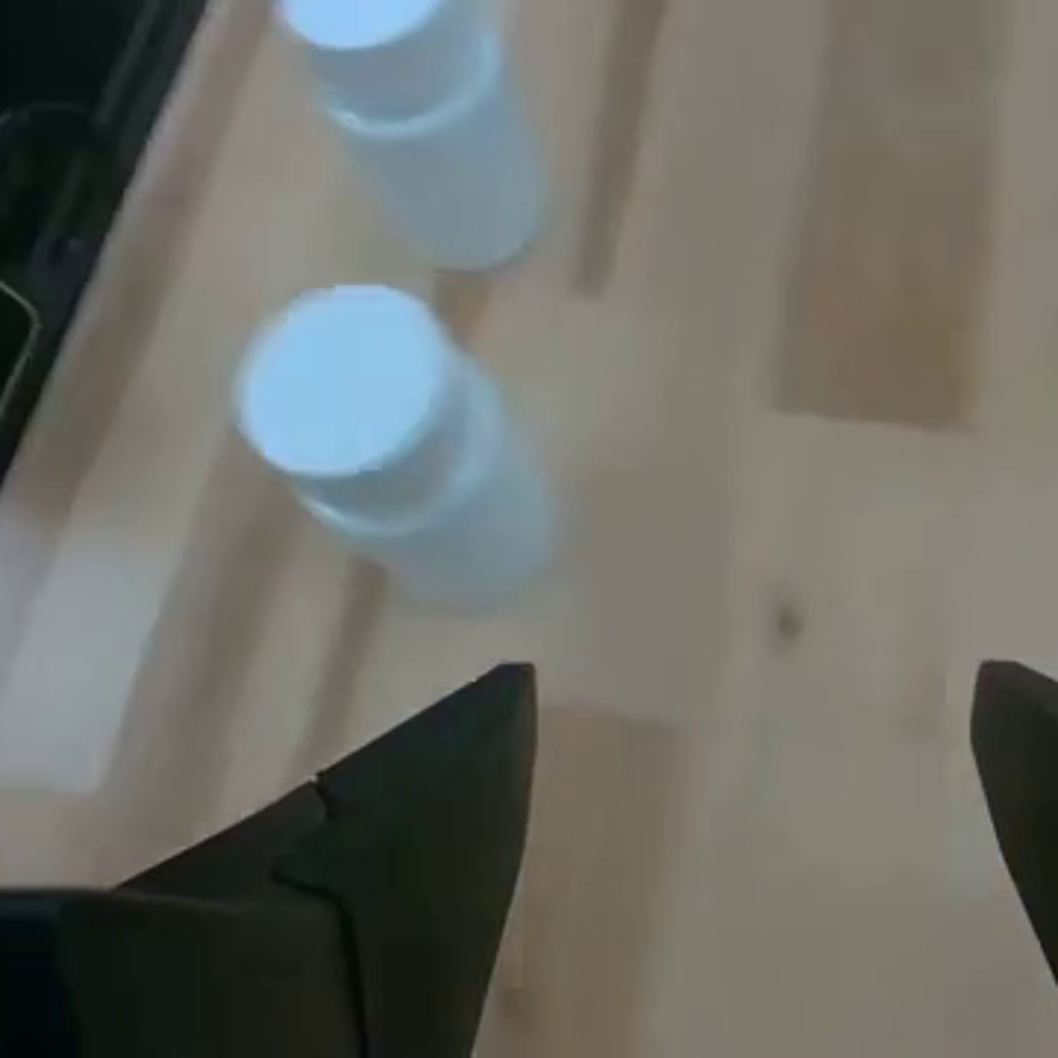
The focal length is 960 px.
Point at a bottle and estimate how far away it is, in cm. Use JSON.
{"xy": [407, 57], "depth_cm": 18.3}
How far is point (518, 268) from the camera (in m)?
0.241
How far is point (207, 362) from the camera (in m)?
0.242
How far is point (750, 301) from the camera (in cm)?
23.1
